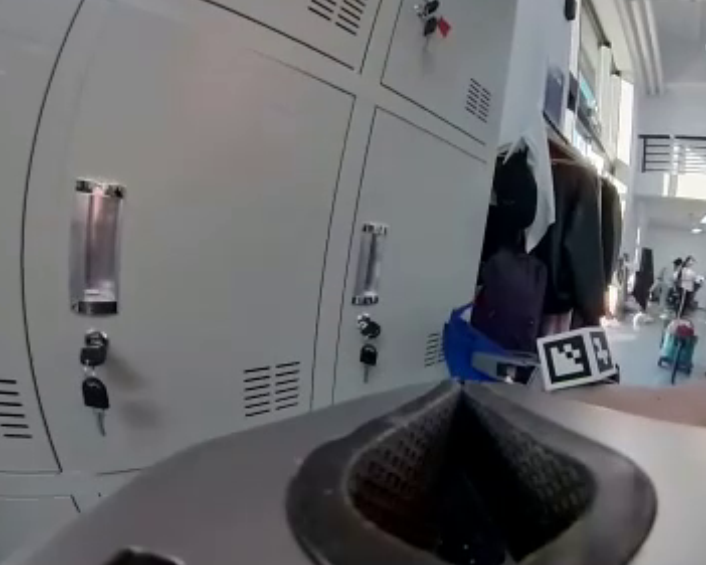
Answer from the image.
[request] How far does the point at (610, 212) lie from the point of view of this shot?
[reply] Looks like 1099 millimetres.
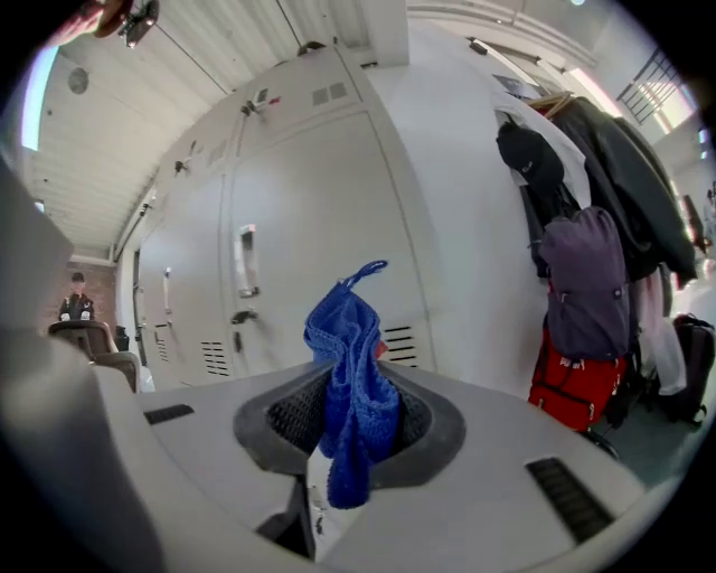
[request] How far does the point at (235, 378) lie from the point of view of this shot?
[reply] Looks like 222 millimetres.
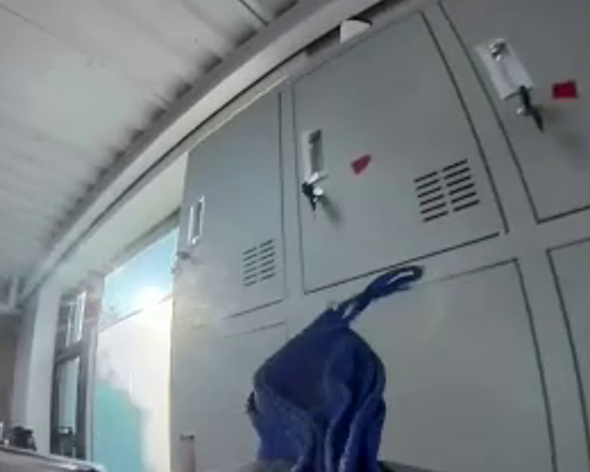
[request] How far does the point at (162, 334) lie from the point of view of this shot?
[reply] Looks like 2196 millimetres.
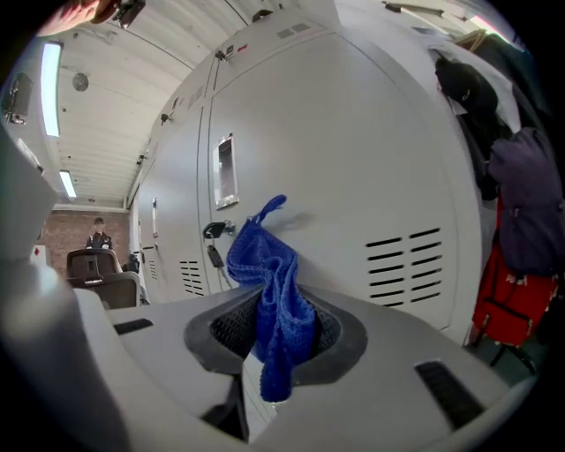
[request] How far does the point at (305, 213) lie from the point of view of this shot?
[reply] Looks like 119 millimetres.
